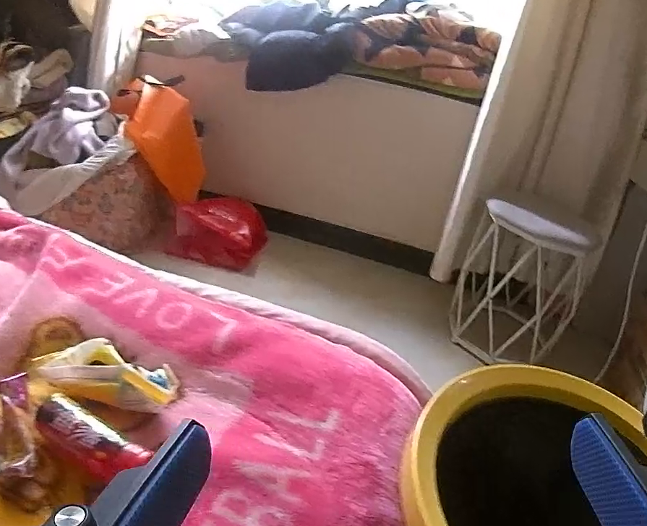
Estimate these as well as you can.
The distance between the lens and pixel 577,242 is 98 cm.
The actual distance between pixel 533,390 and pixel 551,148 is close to 110 cm.
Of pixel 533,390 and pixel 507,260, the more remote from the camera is pixel 507,260.
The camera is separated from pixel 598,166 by 116 cm.
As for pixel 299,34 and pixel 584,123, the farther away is pixel 299,34.
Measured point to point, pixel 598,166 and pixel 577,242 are 38 cm apart.
